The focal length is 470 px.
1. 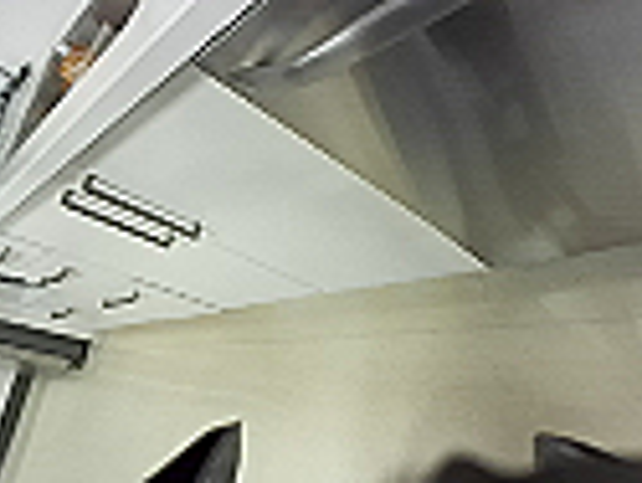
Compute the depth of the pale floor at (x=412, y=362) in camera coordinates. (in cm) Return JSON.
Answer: {"result_cm": 112.6}
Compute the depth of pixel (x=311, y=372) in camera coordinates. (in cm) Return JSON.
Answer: {"result_cm": 135.7}
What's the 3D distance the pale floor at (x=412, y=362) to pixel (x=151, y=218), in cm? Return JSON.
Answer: {"result_cm": 68.5}
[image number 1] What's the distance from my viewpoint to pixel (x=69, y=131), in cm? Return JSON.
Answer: {"result_cm": 65.7}
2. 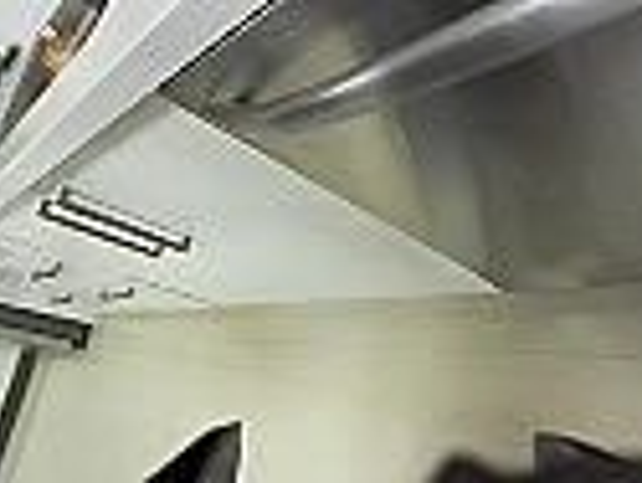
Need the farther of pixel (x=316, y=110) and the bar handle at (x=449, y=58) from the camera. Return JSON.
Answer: {"result": "pixel (x=316, y=110)"}
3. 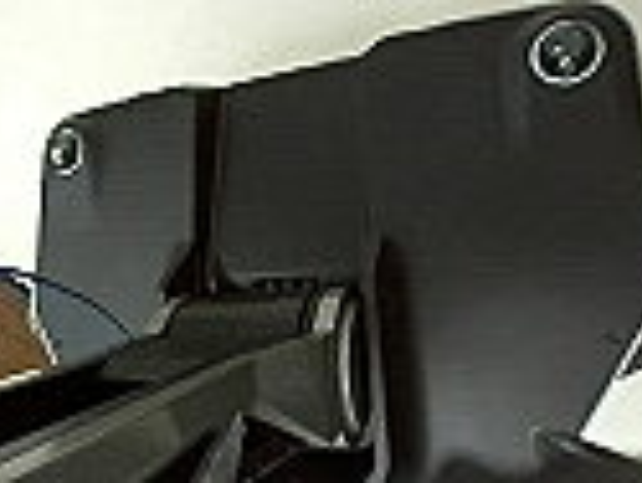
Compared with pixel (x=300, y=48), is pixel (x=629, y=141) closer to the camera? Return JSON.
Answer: {"result": true}
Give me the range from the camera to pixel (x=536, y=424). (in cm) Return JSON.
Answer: {"result_cm": 36.7}
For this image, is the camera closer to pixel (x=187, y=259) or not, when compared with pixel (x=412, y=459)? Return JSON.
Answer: {"result": false}
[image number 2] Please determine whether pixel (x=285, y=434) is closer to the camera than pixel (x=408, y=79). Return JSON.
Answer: {"result": false}
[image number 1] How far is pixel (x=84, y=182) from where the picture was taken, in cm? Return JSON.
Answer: {"result_cm": 84.0}
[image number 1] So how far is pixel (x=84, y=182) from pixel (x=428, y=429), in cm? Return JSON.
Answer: {"result_cm": 86.9}
